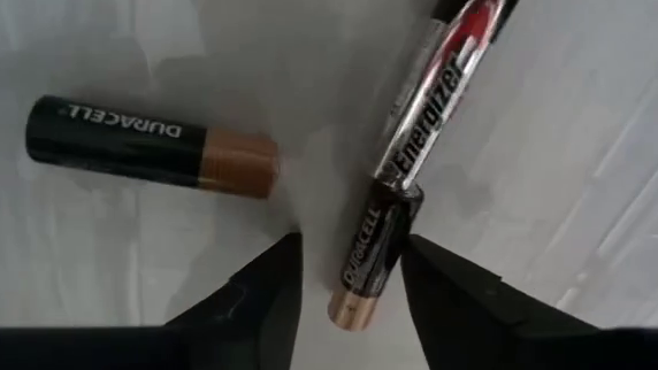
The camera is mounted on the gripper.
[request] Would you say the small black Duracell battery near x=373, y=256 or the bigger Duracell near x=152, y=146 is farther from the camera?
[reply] The farther one is the small black Duracell battery.
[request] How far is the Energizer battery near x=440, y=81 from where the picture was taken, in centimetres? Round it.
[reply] Roughly 8 cm.
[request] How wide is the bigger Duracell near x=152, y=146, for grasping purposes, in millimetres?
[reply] It measures about 13 mm.
